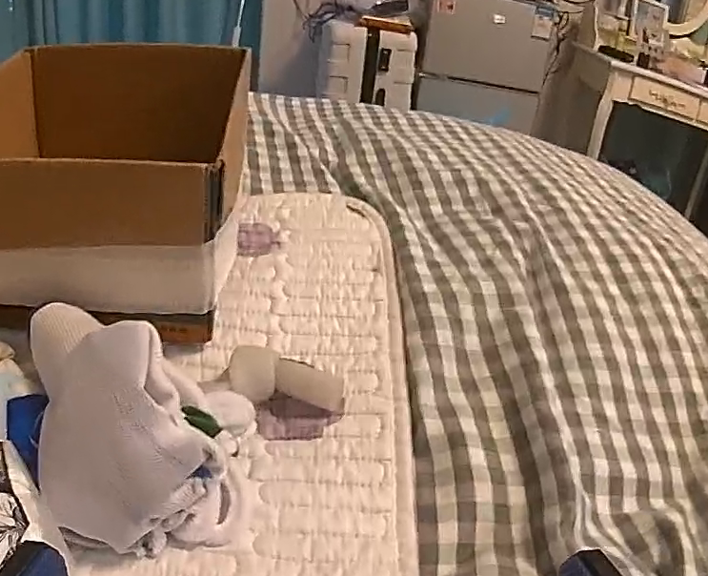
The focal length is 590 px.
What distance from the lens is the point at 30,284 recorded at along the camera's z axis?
0.903 feet

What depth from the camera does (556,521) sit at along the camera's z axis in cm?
23.8

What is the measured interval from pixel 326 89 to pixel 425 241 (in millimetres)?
1443

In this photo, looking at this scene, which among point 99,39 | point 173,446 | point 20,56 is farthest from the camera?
point 99,39

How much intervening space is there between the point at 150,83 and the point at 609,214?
38.5 cm

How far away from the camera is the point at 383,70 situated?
1.685m

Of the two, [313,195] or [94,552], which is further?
[313,195]

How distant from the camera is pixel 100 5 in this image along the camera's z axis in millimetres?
1913

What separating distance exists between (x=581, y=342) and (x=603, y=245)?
0.375ft

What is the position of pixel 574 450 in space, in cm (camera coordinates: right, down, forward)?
(11.0, 7.7, 26.9)

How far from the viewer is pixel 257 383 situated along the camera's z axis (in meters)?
0.293

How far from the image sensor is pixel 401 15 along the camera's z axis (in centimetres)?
166.4

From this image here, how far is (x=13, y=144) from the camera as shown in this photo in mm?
394

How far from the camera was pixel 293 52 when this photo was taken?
2044mm

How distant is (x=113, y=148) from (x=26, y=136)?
76mm

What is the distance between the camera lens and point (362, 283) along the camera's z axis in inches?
14.91

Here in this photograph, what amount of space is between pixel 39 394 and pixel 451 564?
20.5 centimetres

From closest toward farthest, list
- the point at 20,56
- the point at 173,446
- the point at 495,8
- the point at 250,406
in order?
the point at 173,446 < the point at 250,406 < the point at 20,56 < the point at 495,8

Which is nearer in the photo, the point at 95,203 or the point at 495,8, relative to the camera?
the point at 95,203

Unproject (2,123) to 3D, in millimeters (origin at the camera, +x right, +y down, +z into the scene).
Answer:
(-255, -132, 369)

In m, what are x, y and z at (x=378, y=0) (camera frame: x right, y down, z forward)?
(0.086, -0.882, 1.644)

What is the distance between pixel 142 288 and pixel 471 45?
165.1cm

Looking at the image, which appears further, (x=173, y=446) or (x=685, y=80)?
(x=685, y=80)
